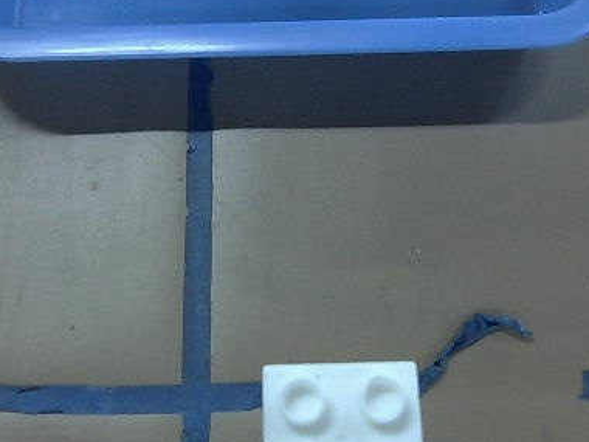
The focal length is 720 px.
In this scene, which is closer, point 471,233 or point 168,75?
point 471,233

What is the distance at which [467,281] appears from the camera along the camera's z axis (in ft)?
0.862

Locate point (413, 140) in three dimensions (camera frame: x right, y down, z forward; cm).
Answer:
(4.7, -3.2, 28.3)

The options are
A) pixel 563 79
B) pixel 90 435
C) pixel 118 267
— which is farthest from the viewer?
pixel 563 79

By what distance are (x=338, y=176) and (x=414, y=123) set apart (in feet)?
0.125

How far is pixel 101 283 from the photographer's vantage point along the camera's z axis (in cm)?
26.5

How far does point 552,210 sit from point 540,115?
4.0 cm

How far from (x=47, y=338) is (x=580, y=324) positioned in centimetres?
19.2

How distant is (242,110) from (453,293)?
0.109 metres

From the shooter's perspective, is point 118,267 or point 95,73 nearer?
point 118,267

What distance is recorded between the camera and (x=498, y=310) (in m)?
0.259

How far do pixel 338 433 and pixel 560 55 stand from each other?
0.214 meters

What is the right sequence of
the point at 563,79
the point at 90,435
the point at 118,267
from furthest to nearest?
1. the point at 563,79
2. the point at 118,267
3. the point at 90,435

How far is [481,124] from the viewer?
0.285 m

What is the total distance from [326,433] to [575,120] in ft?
0.641

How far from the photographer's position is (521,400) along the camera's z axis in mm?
248

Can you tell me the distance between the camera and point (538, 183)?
0.275 m

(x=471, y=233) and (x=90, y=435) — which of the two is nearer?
(x=90, y=435)

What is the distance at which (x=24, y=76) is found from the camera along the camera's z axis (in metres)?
0.296

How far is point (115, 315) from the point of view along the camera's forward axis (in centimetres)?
26.1

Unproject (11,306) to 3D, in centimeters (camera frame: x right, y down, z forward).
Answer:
(-10.4, 3.1, 26.3)

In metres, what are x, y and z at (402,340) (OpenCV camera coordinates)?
(0.039, 0.043, 0.256)

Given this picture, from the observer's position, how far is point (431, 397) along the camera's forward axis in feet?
0.816
